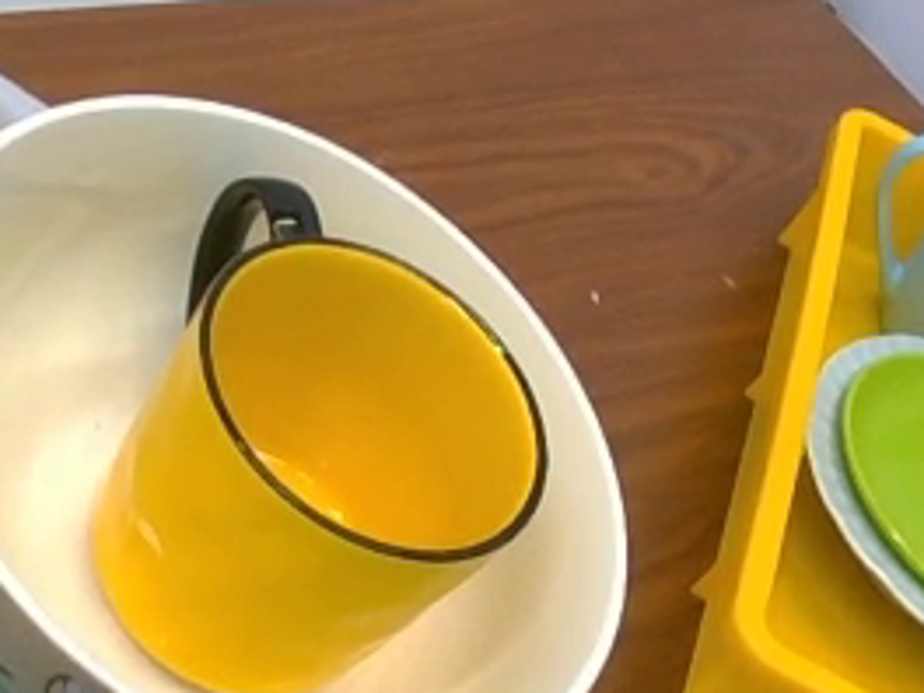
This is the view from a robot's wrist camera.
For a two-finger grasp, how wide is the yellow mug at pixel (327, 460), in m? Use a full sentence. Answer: To fit around the yellow mug at pixel (327, 460), the fingers should spread 0.078 m.
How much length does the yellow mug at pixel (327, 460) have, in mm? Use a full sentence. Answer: The longest side of the yellow mug at pixel (327, 460) is approximately 114 mm.
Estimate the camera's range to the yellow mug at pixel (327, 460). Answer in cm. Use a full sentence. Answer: Along the camera's viewing axis, the yellow mug at pixel (327, 460) is 37.3 cm out.
